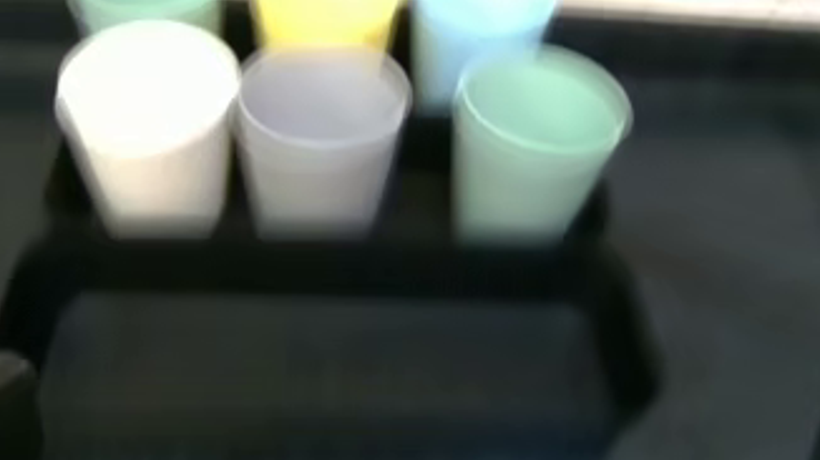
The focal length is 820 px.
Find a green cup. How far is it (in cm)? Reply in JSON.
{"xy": [539, 104], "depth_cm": 39.0}
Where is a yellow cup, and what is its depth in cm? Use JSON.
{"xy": [328, 1], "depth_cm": 45.1}
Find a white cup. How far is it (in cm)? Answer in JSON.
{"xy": [147, 84], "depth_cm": 37.1}
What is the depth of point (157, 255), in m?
0.36
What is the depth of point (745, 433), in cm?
35.5
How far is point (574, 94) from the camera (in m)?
0.39
